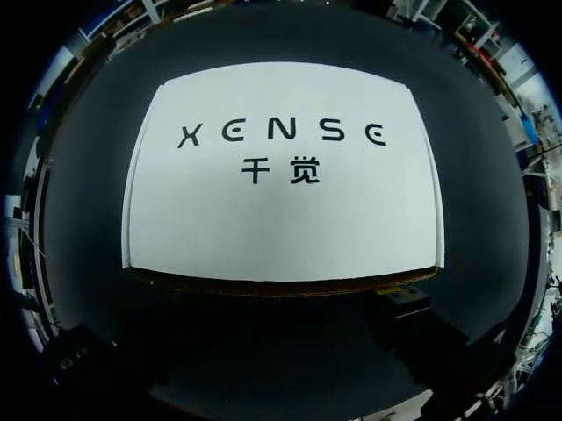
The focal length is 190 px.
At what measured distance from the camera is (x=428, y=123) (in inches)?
5.71

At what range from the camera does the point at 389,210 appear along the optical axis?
0.329 ft

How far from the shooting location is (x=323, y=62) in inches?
5.80

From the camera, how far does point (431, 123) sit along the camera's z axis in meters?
0.15

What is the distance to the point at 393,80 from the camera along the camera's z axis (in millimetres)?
150

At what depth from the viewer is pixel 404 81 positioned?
0.15 meters

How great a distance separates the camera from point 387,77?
150mm
